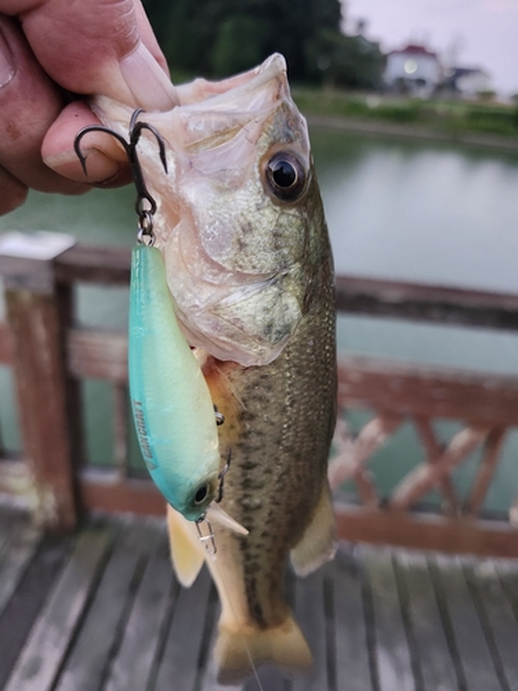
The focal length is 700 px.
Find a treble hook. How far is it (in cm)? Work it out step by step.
Pixel: (131, 159)
Opposite edges: (102, 125), (151, 234)
Span in the image = √((151 - 102)² + (234 - 125)²) = 120 px
Real span ≈ 2.2 cm
Depth = focal length × real span / span in the image = 700 × 2.2 / 120 = 12.8 cm
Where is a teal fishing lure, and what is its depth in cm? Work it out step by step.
Pixel: (169, 371)
Opposite edges: (131, 118), (202, 541)
Span in the image = √((202 - 131)² + (541 - 118)²) = 429 px
Real span ≈ 8.0 cm
Depth = focal length × real span / span in the image = 700 × 8.0 / 429 = 13.1 cm
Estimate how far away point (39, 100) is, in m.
0.145
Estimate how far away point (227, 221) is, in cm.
15.1
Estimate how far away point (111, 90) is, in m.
0.141
